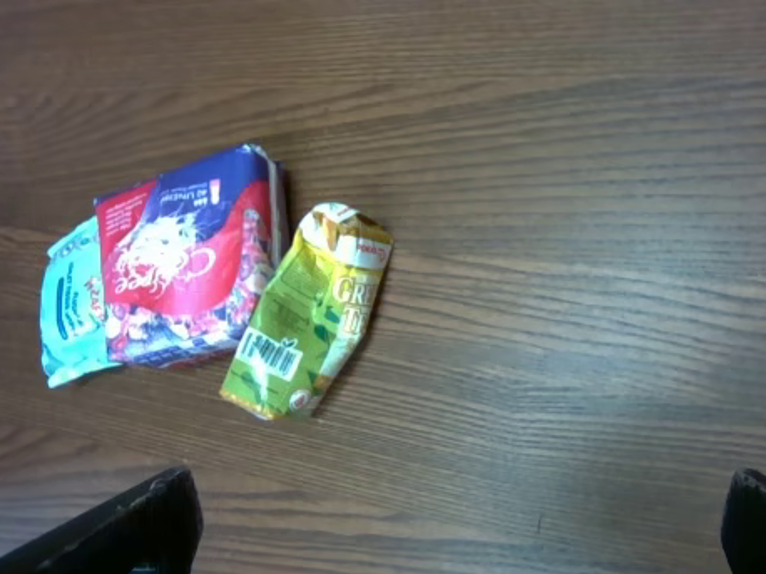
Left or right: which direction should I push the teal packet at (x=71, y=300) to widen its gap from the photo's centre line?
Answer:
left
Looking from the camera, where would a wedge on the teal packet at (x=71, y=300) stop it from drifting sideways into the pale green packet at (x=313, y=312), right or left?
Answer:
right
